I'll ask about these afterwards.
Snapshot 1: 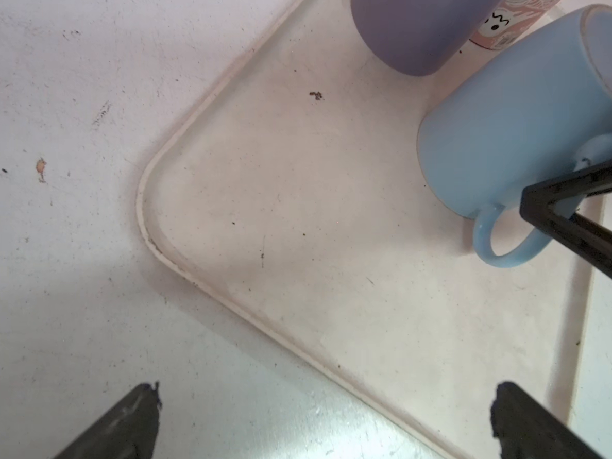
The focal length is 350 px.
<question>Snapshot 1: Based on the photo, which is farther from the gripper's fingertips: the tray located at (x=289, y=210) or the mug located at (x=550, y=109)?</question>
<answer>mug</answer>
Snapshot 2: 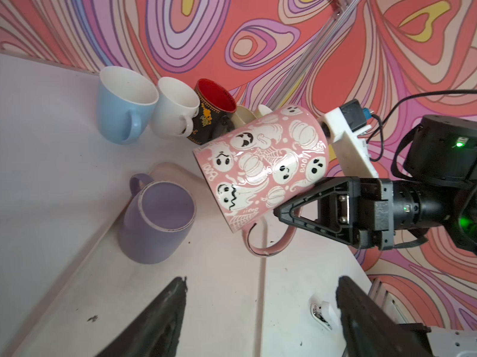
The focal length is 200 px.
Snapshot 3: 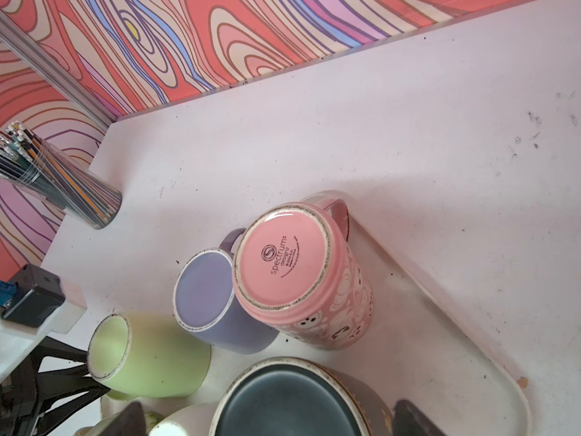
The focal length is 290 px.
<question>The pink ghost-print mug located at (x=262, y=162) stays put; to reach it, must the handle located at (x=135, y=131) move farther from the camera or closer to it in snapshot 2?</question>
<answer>closer</answer>
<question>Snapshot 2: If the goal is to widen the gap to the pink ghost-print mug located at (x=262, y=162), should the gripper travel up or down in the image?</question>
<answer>down</answer>
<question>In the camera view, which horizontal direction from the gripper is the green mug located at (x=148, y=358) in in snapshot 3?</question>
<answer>left</answer>
